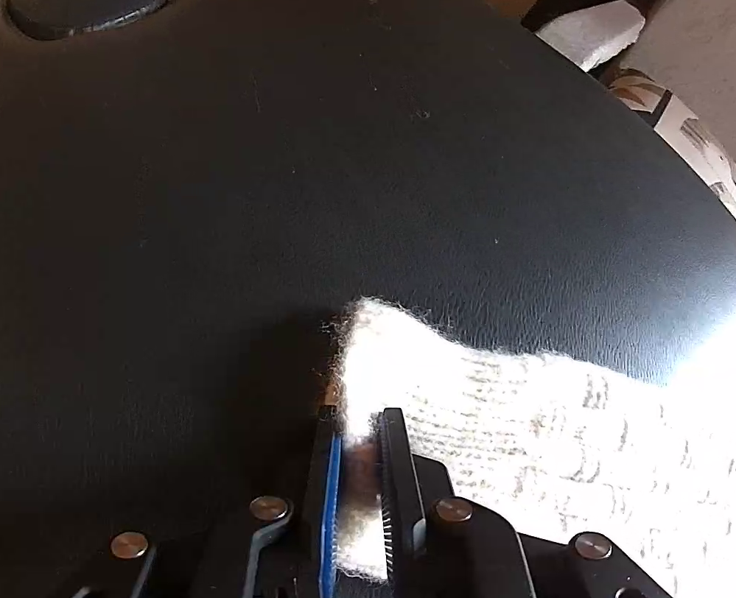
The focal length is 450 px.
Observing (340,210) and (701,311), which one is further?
(701,311)

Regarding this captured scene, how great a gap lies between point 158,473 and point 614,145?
0.376 meters

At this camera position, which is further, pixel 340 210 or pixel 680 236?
pixel 680 236

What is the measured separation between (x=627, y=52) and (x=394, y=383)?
87.5cm

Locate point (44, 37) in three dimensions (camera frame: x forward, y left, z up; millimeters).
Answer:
(218, 225, 184)

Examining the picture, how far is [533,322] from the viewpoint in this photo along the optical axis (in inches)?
8.05

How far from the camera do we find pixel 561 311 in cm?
21.3

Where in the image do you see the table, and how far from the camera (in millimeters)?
(135, 223), 176 millimeters

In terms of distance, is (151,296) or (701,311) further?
(701,311)

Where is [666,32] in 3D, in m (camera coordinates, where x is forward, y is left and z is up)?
(0.609, -0.569, 0.500)

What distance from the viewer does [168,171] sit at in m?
0.193

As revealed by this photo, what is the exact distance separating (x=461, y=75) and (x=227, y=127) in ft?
0.590

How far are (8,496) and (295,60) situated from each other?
279mm

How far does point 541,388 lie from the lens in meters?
0.176

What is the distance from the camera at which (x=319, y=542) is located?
0.237ft

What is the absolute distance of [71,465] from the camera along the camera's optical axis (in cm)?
12.4

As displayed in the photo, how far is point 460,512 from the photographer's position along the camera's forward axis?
0.076 m

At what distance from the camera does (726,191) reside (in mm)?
527
